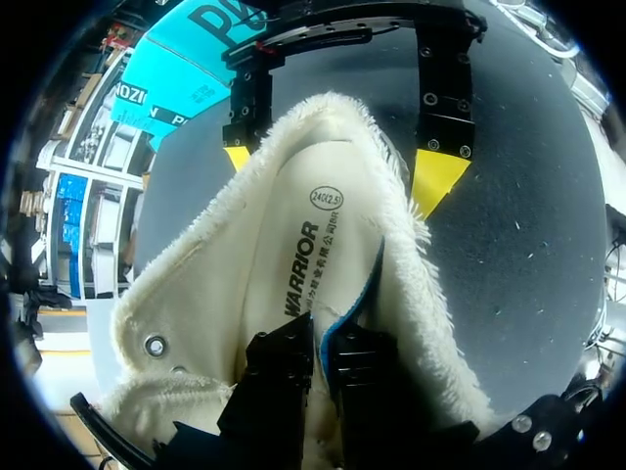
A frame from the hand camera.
1. How far off is the spot at pixel 179,209 from the printed insole near 293,225?
204 mm
2. Give the depth of the printed insole near 293,225 relative to the camera.
96 mm
3. I'd like the distance from the camera to the spot at pixel 317,77.
143 mm
4. What's the range from the camera to the spot at pixel 350,78?
128 mm
5. How far away does the spot at pixel 482,248 sit from the point where this was shot?
83 mm
6. Is the spot at pixel 323,276 nearer the camera than the spot at pixel 227,112, or is it the reverse?
The spot at pixel 323,276
